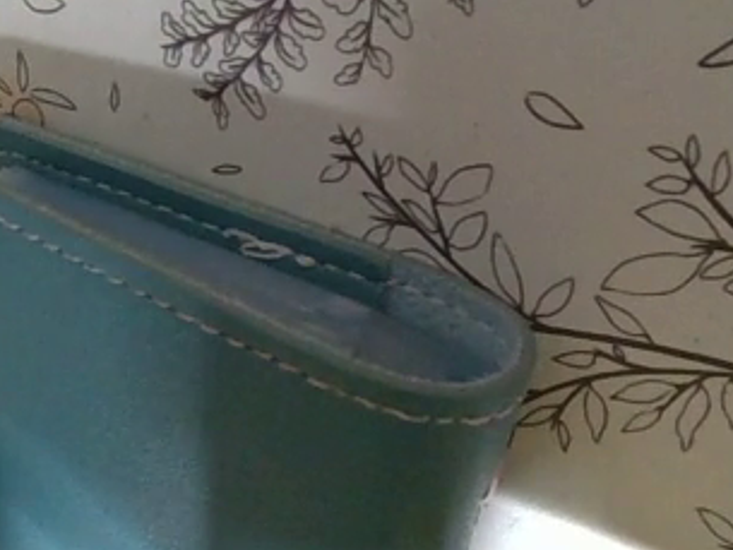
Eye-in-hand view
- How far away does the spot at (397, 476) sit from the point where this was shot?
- 8.8 centimeters.
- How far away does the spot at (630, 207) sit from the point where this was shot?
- 8.9 centimeters.
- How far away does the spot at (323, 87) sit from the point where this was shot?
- 9.7 centimeters.
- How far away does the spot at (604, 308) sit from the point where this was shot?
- 9.4 centimeters.
